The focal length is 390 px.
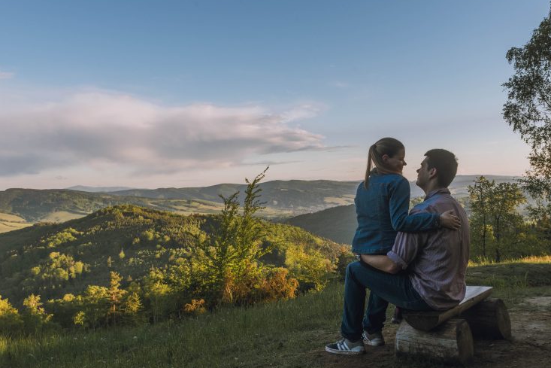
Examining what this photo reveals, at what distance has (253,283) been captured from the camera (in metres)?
10.3

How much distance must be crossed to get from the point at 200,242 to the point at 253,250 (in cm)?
147

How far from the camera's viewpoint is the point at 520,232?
23183 mm

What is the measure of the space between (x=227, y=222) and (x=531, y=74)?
1457 cm

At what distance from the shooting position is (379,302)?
423cm

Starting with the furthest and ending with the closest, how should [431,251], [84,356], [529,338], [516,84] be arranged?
[516,84], [84,356], [529,338], [431,251]

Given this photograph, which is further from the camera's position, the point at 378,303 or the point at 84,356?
the point at 84,356

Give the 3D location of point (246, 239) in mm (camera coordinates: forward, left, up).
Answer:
(10607, 746, -1531)

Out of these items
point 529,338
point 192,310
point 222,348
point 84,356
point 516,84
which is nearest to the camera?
point 529,338

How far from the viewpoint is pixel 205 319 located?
797cm

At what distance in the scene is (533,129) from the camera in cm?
1605

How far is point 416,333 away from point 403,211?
1214mm

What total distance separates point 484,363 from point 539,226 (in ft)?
83.1

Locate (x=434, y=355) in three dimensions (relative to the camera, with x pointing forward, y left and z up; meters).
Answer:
(3.41, -1.49, -1.60)

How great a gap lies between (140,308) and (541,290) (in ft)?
69.2

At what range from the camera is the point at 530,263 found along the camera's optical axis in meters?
10.2

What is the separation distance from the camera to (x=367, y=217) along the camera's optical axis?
12.6 feet

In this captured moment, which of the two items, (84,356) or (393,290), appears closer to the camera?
(393,290)

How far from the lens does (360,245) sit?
386 cm

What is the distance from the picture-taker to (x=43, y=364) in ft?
19.6

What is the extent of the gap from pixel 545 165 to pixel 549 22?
593 centimetres

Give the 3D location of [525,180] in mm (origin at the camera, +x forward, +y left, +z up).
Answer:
(16044, -10843, 160)

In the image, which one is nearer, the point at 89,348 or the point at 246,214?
the point at 89,348
